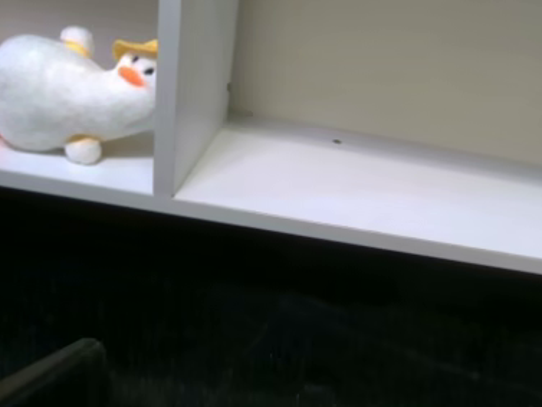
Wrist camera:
Give the depth of point (203, 343) relative to the camera. I need it in cm. -> 34 centimetres from the camera.
Check whether the distance from the camera to point (334, 332) is below 69 centimetres. Write 1 for yes and 0 for no. -> 1
Give me the range from the camera to point (154, 230). I need it in cm. -> Roughly 45 centimetres from the viewpoint.
Let me know the depth of point (499, 394). I need it in cm. -> Roughly 31 centimetres.
How far off is point (337, 295) from whoever took this picture (cm)? -> Roughly 39 centimetres.
Kindly provide the distance between point (337, 295) and point (168, 181). I need it in cm. -> Straight line: 17 centimetres.
Please estimate how far point (499, 394) lies from point (84, 312). I need it in cm. -> It comes to 30 centimetres.
